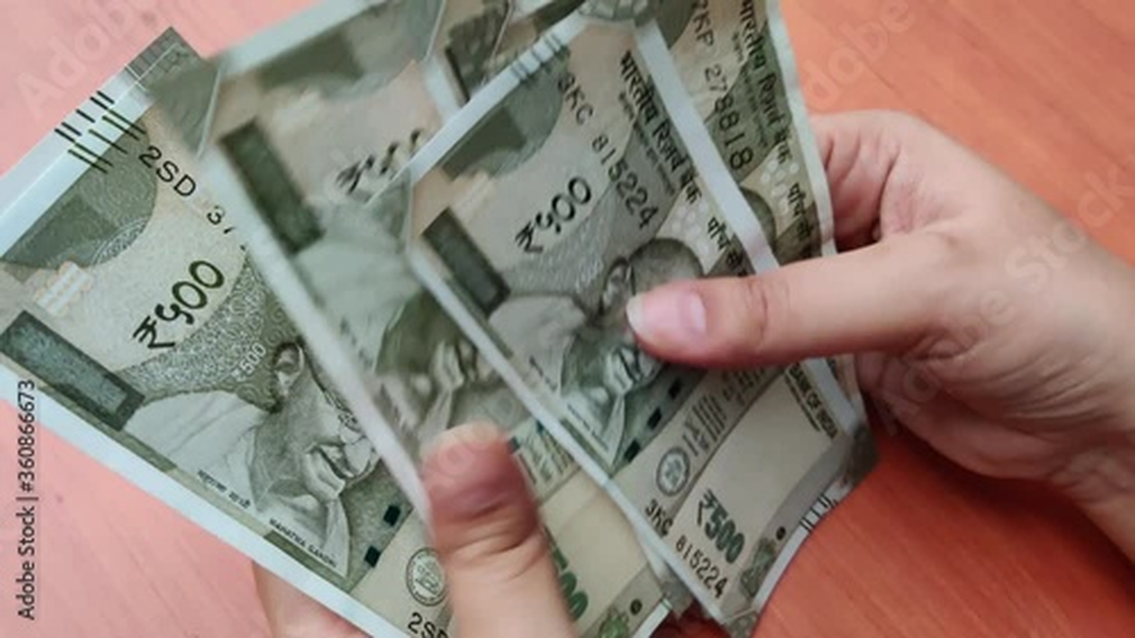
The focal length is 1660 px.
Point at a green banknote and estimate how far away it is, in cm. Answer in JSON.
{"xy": [570, 273], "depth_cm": 35.3}
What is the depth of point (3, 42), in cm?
42.6
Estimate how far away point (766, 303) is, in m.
0.35
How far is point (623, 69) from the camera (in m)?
0.35
